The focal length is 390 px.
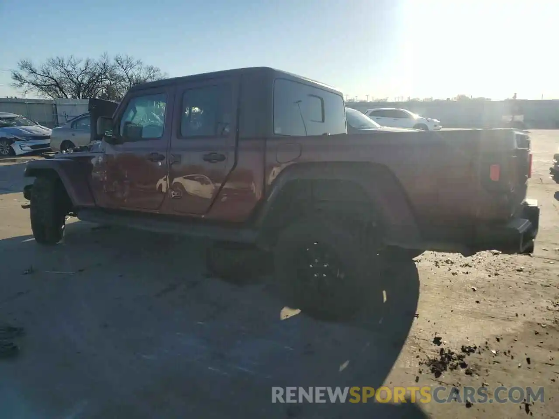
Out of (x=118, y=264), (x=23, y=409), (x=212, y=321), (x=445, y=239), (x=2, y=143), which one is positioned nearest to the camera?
(x=23, y=409)

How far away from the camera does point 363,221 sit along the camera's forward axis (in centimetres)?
312

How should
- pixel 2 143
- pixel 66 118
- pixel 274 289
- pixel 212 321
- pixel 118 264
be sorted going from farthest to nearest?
pixel 66 118
pixel 2 143
pixel 118 264
pixel 274 289
pixel 212 321

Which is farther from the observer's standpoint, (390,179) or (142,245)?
(142,245)

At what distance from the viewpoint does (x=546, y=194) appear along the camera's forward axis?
817 cm

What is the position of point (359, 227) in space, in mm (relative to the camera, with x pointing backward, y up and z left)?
(-3105, -141, -638)

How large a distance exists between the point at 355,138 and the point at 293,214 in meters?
0.91

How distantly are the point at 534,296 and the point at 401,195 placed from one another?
193 cm

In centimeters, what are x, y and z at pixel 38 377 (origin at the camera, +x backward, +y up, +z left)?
(-252, -109, 156)

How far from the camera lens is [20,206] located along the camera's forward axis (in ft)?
25.7

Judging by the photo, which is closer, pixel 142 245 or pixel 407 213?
pixel 407 213

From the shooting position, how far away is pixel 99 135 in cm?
466

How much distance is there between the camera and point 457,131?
2.59 meters

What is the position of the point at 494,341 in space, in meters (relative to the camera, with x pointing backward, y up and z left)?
(-2.91, -0.98, -1.60)

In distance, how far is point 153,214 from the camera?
166 inches

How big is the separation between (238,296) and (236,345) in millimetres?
924

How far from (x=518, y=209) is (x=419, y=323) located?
1178 millimetres

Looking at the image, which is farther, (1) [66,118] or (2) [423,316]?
(1) [66,118]

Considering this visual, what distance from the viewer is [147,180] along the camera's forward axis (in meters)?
4.17

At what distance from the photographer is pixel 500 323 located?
315cm

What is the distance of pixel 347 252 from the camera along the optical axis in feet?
9.78

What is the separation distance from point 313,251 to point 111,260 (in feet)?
9.60

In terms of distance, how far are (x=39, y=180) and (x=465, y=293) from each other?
5370 mm
